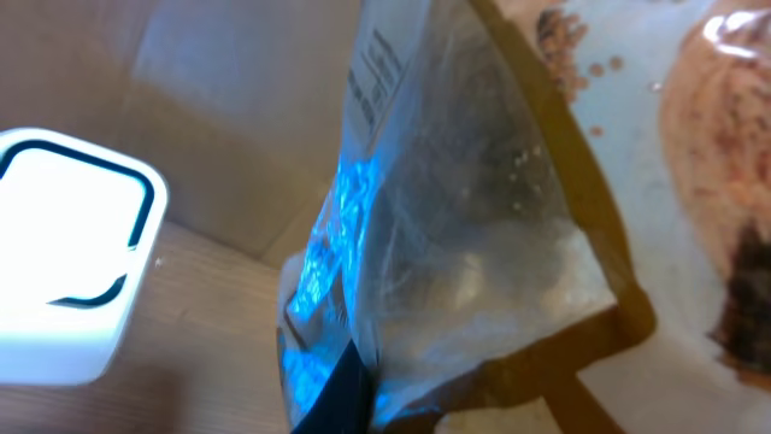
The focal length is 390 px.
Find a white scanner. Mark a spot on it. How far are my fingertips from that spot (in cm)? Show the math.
Where the fingertips would meet: at (381, 359), depth ≈ 9.5 cm
White scanner: at (72, 252), depth ≈ 20.8 cm
Forward = object depth - fingertip depth = 20.8 - 9.5 = 11.3 cm
Right of the fingertips ≈ -16.6 cm
Down from the fingertips ≈ -1.5 cm
Distance = √(forward² + right² + down²) = √(11.3² + (-16.6)² + (-1.5)²) = 20.1 cm
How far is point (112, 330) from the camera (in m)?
0.214
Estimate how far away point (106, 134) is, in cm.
28.6
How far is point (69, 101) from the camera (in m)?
0.268
